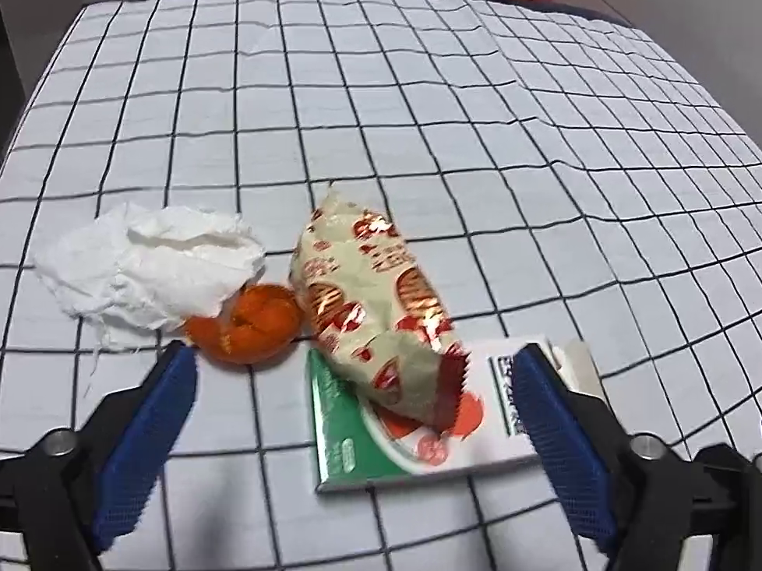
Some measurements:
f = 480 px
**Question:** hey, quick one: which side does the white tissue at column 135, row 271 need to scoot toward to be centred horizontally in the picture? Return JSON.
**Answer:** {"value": "right"}

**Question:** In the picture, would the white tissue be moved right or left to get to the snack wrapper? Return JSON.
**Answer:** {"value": "right"}

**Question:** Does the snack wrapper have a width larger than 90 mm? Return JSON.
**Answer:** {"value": false}

